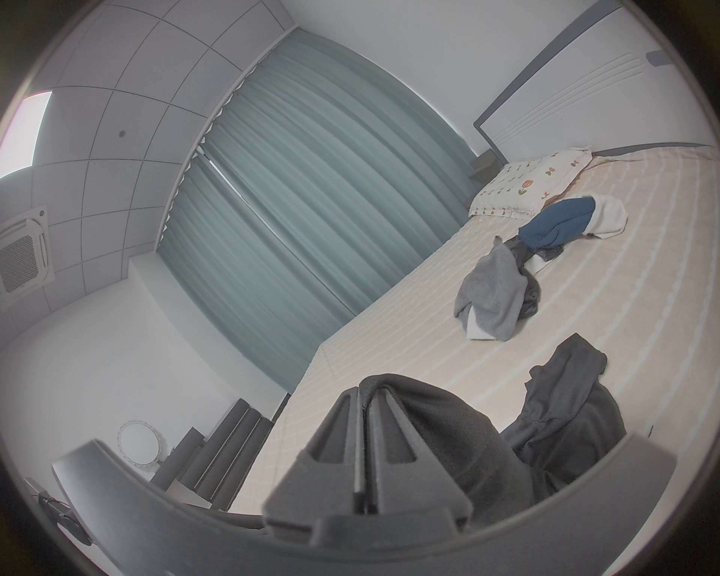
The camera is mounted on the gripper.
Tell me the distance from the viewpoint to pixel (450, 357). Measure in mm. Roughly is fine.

441 mm

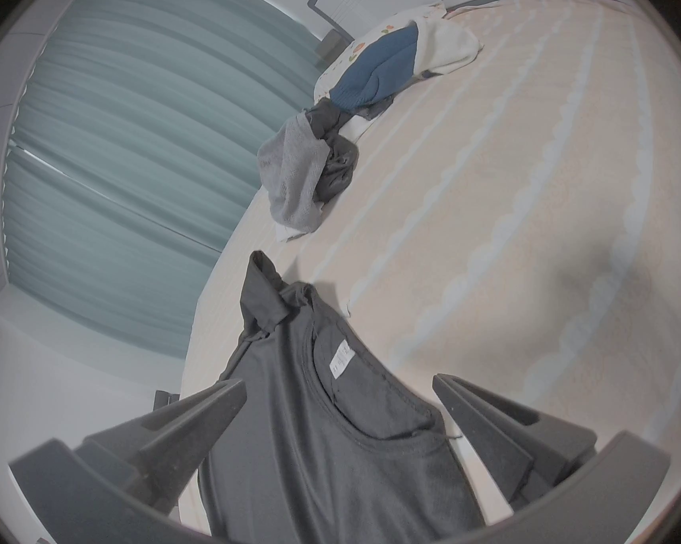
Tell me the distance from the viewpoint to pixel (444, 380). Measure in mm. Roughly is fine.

80 mm

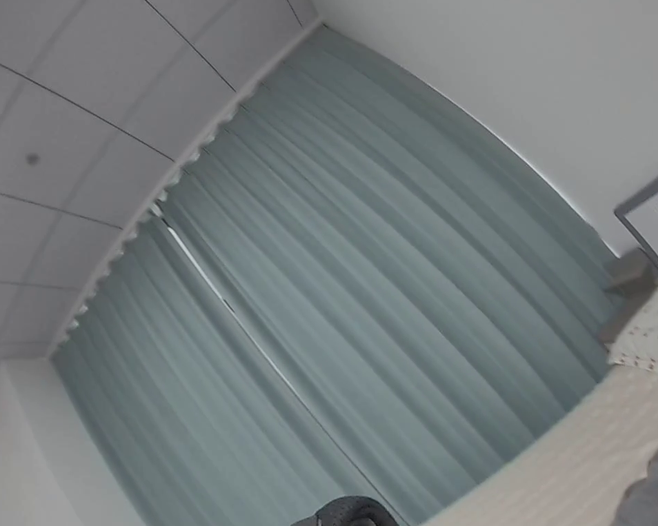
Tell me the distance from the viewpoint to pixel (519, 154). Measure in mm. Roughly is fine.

1698 mm

